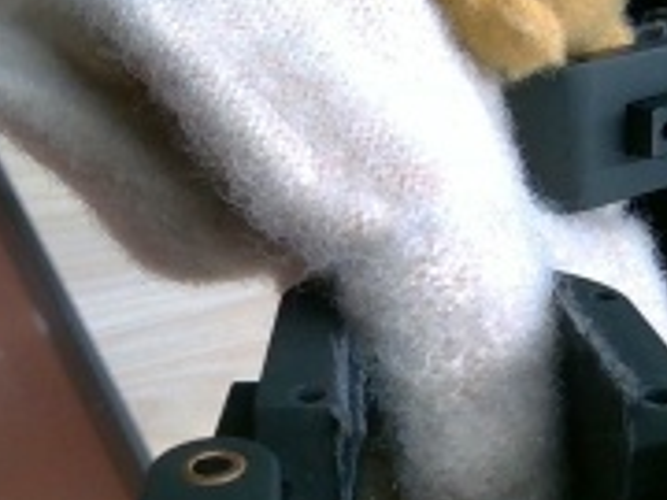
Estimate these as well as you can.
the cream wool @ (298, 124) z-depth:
8.6 cm
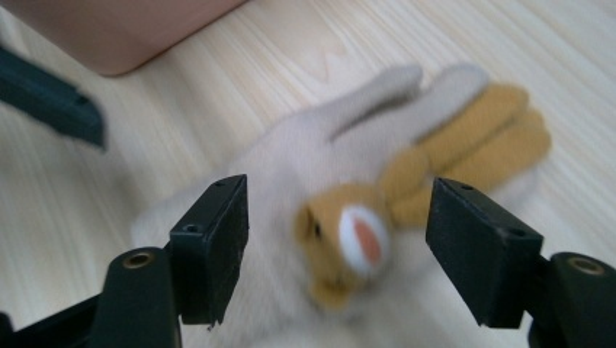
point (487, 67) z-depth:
19.0 cm
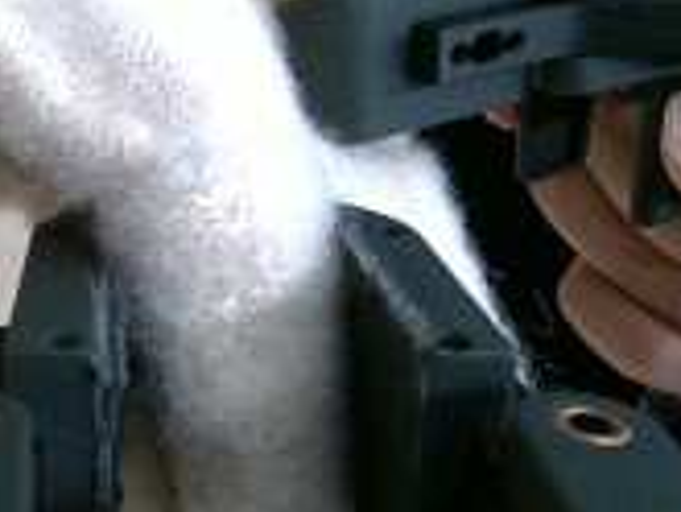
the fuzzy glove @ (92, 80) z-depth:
8.3 cm
